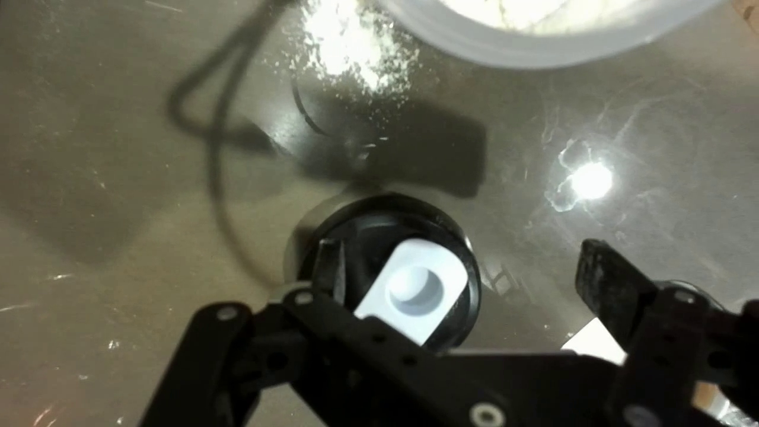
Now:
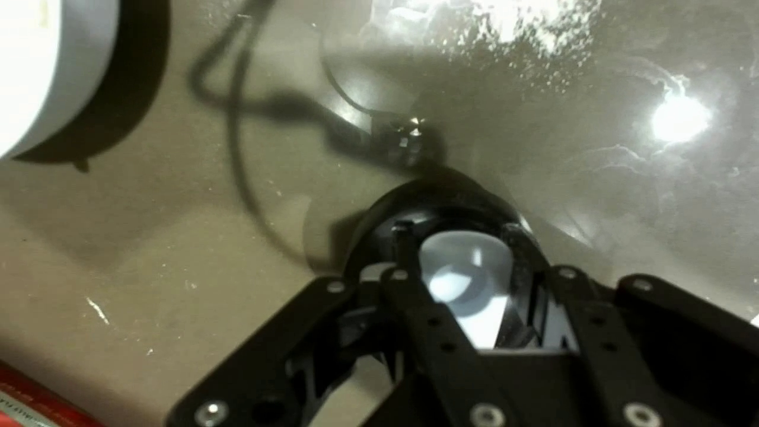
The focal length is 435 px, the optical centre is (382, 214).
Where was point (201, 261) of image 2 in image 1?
[13, 244]
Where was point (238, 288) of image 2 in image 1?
[52, 278]
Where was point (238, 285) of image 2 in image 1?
[53, 275]
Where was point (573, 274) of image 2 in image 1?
on the gripper
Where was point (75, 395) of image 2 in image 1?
out of view
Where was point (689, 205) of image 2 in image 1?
[491, 249]
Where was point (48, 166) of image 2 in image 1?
out of view
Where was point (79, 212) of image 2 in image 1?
out of view
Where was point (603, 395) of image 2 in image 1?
on the gripper
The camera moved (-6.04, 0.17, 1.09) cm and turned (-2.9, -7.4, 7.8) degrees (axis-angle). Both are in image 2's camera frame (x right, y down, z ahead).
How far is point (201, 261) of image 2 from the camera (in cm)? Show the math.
Same point in image 1: (13, 244)
Lens distortion: small
With the camera's turn undone = (13, 244) rotated by (2.9, 7.4, -7.8) degrees = (107, 262)
Disparity in x = 107 - 201 = -94 px
Pixels from centre = 107 - 382 = -275 px
Depth = (focal length · move right - pixels from centre · move ahead) / disparity = (435 · (-6.04) - (-275) · 1.09) / (-94) = (-2627.4 - (-299.75)) / (-94) = -2327.65 / (-94) = 24.8 cm
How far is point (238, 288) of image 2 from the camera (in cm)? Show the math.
Same point in image 1: (52, 278)
Lens distortion: small
With the camera's turn undone = (52, 278) rotated by (2.9, 7.4, -7.8) degrees = (144, 288)
Disparity in x = 144 - 238 = -94 px
Pixels from centre = 144 - 382 = -238 px
Depth = (focal length · move right - pixels from centre · move ahead) / disparity = (435 · (-6.04) - (-238) · 1.09) / (-94) = (-2627.4 - (-259.42)) / (-94) = -2367.98 / (-94) = 25.2 cm
